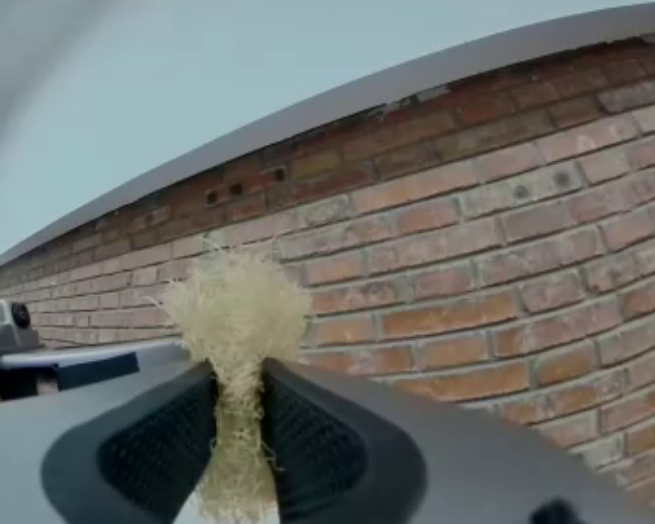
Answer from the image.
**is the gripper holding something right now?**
yes, it is

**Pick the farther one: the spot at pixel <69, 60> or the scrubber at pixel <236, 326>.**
The spot at pixel <69, 60>.

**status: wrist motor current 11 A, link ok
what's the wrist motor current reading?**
11 A

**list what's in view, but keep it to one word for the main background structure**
wall

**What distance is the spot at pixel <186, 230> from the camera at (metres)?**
Around 0.697 m.

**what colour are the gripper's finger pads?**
black / dark grey

